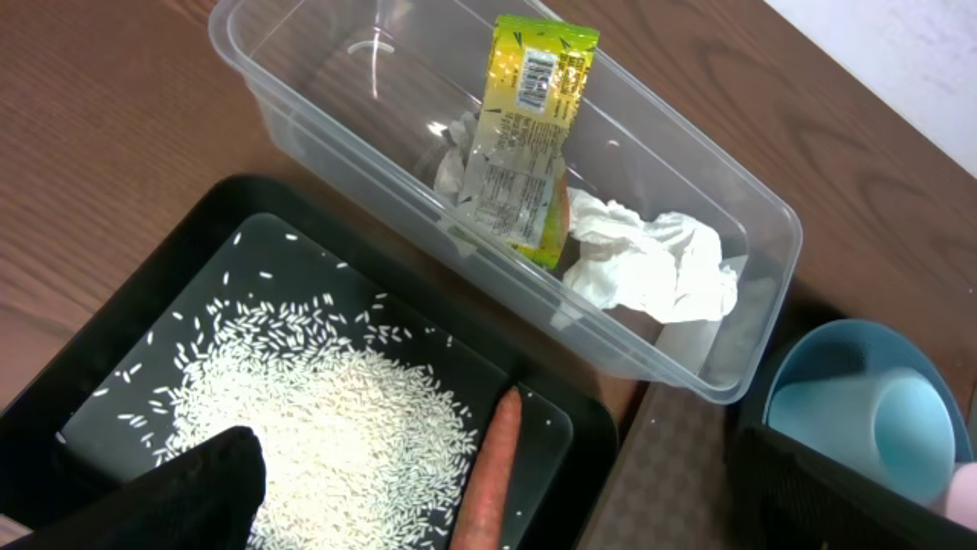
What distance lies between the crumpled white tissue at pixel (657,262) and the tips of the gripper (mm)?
around 237 mm
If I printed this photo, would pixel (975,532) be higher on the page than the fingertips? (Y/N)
N
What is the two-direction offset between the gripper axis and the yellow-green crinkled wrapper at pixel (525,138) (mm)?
right: 18 mm, up: 20 mm
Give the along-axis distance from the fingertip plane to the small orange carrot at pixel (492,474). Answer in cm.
around 13.7 cm
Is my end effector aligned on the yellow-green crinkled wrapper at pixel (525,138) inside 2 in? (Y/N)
Y
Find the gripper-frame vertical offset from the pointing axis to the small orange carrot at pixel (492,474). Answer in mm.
down: 158 mm
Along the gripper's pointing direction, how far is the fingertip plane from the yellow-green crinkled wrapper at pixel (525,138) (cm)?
around 20.7 cm
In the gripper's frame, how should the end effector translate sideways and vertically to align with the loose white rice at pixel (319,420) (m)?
left: 0.097 m, down: 0.125 m
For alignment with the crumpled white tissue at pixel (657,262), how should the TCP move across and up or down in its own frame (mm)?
right: 101 mm, down: 55 mm
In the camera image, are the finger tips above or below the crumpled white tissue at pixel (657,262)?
below
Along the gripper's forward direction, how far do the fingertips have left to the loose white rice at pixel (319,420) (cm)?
around 14.4 cm
